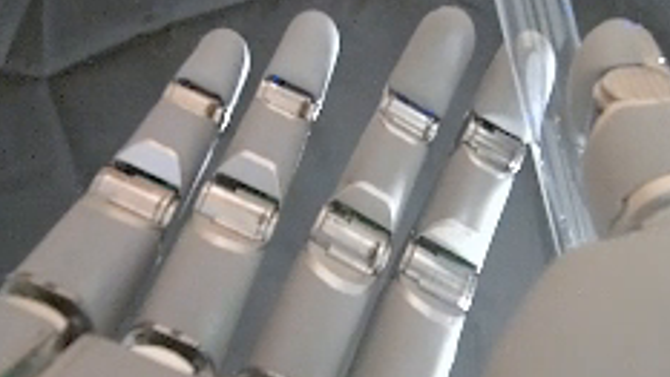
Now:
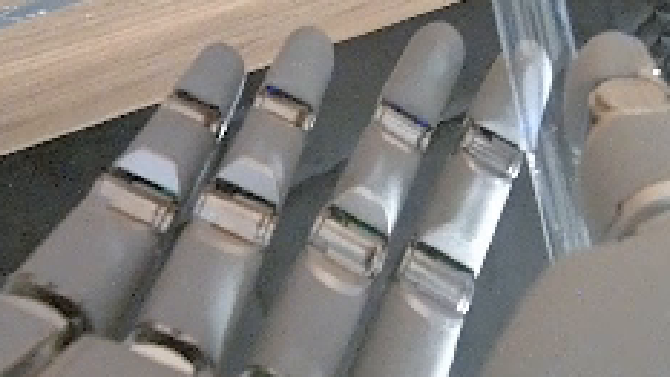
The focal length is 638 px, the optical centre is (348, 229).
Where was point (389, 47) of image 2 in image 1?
out of view
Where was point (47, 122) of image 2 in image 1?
out of view
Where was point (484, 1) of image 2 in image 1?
out of view
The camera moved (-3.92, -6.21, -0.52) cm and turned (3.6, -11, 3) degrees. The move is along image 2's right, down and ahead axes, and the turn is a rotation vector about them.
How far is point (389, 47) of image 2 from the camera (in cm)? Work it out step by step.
Same point in image 1: out of view, so can't triangulate
Depth by eye ≈ 53.2 cm
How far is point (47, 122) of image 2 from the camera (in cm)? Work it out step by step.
Same point in image 1: out of view, so can't triangulate
Depth by eye ≈ 46.2 cm
